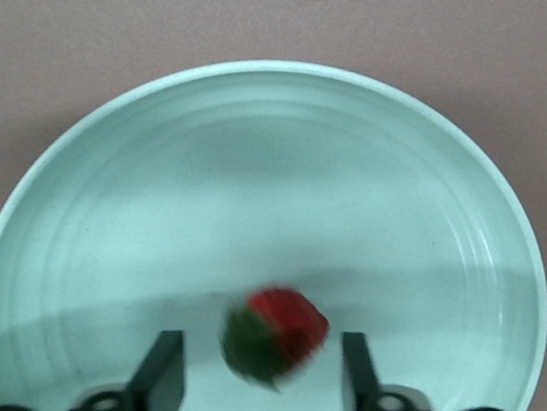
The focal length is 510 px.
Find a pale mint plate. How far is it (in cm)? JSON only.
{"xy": [227, 179], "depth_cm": 18.2}
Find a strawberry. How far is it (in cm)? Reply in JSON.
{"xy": [276, 330], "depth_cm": 17.3}
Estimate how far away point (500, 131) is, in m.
0.188
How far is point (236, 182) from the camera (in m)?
0.183
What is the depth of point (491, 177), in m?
0.166
